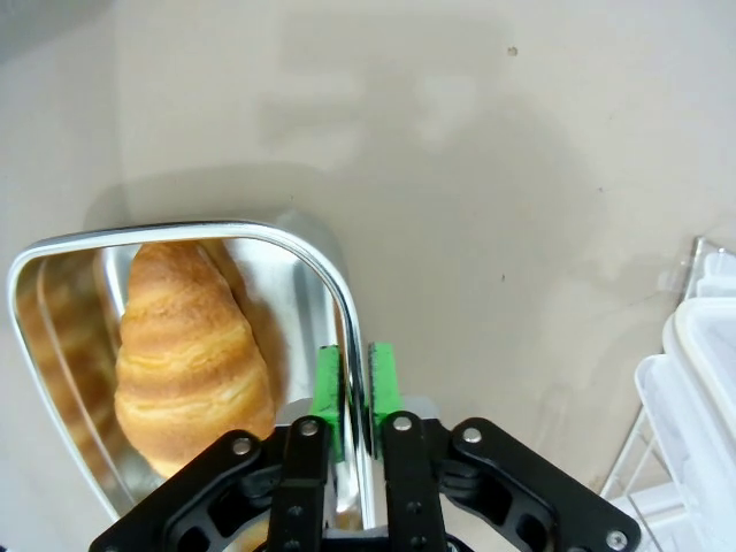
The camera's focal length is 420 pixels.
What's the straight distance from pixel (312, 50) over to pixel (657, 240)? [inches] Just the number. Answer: 6
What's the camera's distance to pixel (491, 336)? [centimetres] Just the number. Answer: 17
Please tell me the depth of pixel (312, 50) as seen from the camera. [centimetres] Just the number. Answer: 13
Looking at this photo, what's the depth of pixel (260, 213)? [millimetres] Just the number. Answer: 157
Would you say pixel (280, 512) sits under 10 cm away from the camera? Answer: yes
